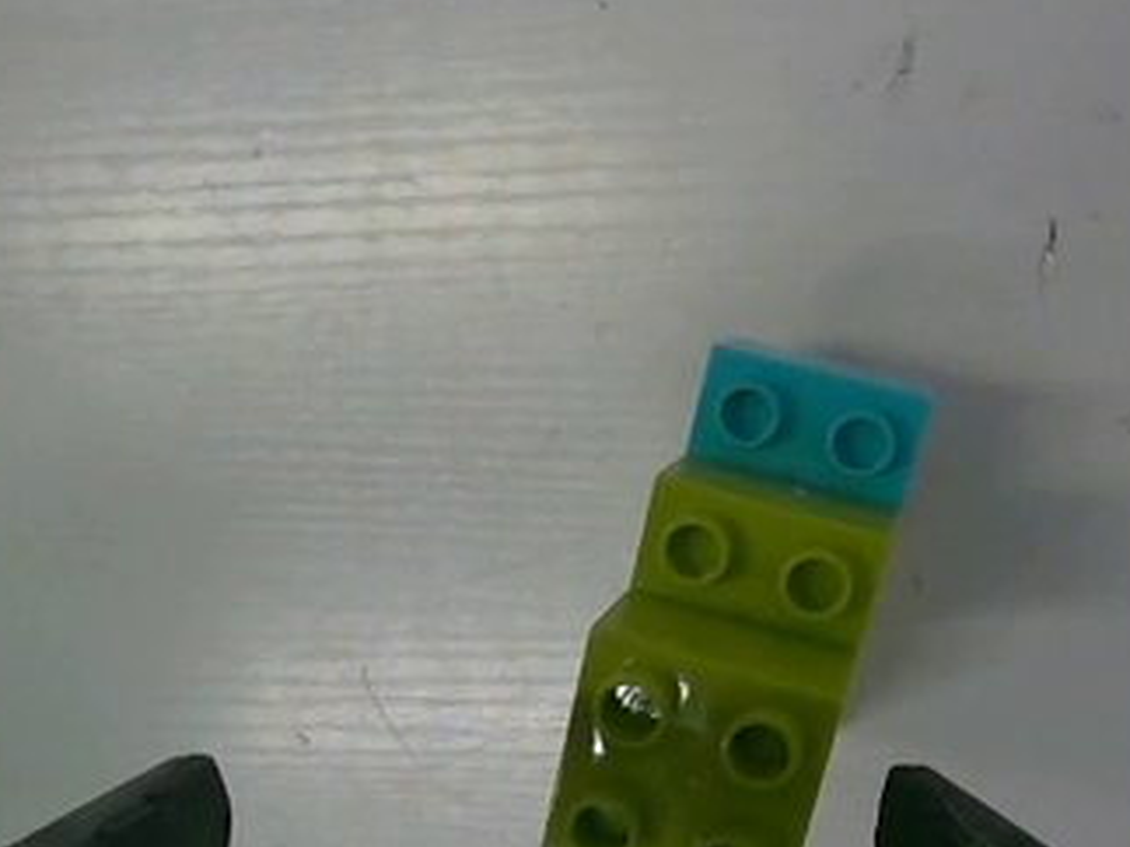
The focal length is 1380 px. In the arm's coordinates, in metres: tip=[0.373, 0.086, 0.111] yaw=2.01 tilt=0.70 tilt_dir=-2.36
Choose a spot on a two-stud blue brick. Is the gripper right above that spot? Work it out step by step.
Two-stud blue brick: at (820, 418)
Going straight down, the gripper lands at: (593, 745)
Error right in the picture: about 0.021 m
Error up in the picture: about 0.038 m
Picture right, in the arm's axes = (cos(yaw), sin(yaw)) = (cos(2.01), sin(2.01)) = (-0.425, 0.905)
Picture up, in the arm's axes = (-sin(yaw), cos(yaw)) = (-0.905, -0.425)
Move = error right * picture right + error up * picture up = 0.021 * (-0.425, 0.905) + 0.038 * (-0.905, -0.425) = (-0.043, 0.003) m
Target = tip + move = (0.373, 0.086) + (-0.043, 0.003) = (0.330, 0.089) m
Length of the move = sqrt((-0.043)^2 + 0.003^2) = 0.043 m
Lined up (within 0.02 m)? 0.043 >= 0.02, so no
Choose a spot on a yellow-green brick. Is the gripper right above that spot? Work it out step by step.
Yellow-green brick: at (725, 722)
Going straight down, the gripper lands at: (593, 745)
Error right in the picture: about 0.016 m
Error up in the picture: about 0.004 m
Picture right, in the arm's axes = (cos(yaw), sin(yaw)) = (cos(2.01), sin(2.01)) = (-0.425, 0.905)
Picture up, in the arm's axes = (-sin(yaw), cos(yaw)) = (-0.905, -0.425)
Move = error right * picture right + error up * picture up = 0.016 * (-0.425, 0.905) + 0.004 * (-0.905, -0.425) = (-0.010, 0.013) m
Target = tip + move = (0.373, 0.086) + (-0.010, 0.013) = (0.363, 0.099) m
Length of the move = sqrt((-0.010)^2 + 0.013^2) = 0.016 m
Lined up (within 0.02 m)? 0.016 < 0.02, so yes
